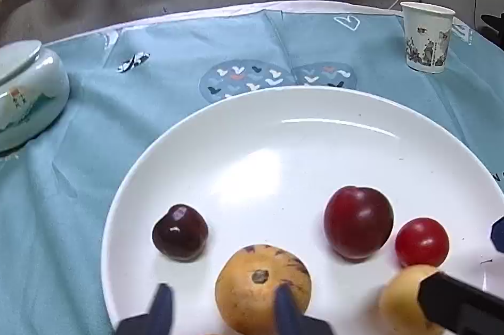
To reach the dark maroon fruit near (179, 234), does the plate near (259, 162) need to go left or right, judging by the image?
Answer: left
The pale yellow fruit near (398, 301) is where the dark maroon fruit near (179, 234) has to end up. Which way does it move, left or right?
Answer: right
depth check: moving the pale yellow fruit near (398, 301) to the plate near (259, 162), does it go closer to the camera or farther from it?
Answer: farther
Assuming the dark maroon fruit near (179, 234) stays put, should the plate near (259, 162) be carried down or up in the picture to reach it?
Answer: down
